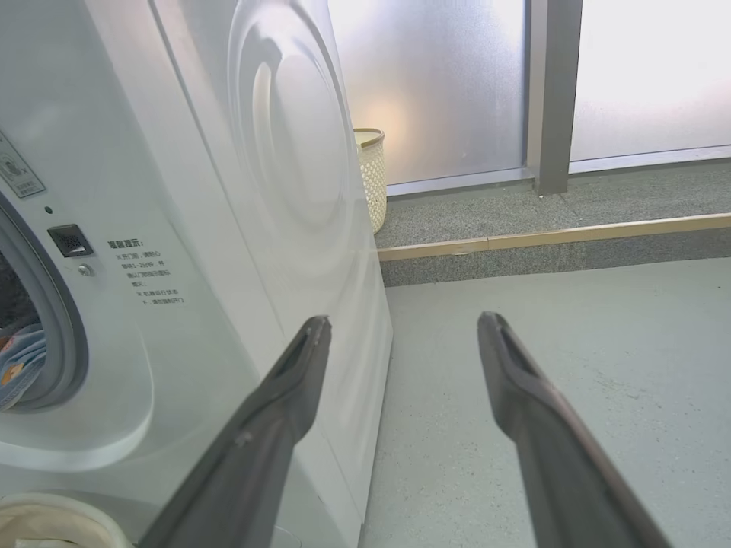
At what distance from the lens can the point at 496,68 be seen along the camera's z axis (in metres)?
1.027

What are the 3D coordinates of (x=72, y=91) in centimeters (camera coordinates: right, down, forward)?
(-14.2, -8.9, 18.9)

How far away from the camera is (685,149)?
3.386ft

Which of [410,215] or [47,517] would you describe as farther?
[410,215]

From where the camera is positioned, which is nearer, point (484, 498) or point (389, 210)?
point (484, 498)

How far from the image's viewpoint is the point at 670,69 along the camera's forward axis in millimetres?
929

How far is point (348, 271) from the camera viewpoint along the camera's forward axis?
0.533 m

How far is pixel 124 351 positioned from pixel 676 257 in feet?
3.630

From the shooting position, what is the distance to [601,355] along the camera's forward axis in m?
0.678

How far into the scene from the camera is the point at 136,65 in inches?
7.65

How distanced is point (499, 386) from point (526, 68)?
1195 millimetres

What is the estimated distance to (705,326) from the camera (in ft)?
2.201

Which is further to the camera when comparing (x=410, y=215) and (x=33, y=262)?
(x=410, y=215)

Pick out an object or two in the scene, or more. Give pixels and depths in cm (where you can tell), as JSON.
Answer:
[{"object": "pale woven bin", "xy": [371, 175]}, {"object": "raised grey step", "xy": [604, 227], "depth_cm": 84.5}]

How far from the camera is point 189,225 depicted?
0.750 ft

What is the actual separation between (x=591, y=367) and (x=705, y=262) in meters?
0.495

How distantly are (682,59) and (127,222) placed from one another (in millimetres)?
1341

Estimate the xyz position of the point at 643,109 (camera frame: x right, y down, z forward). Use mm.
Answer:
(811, -483, 998)
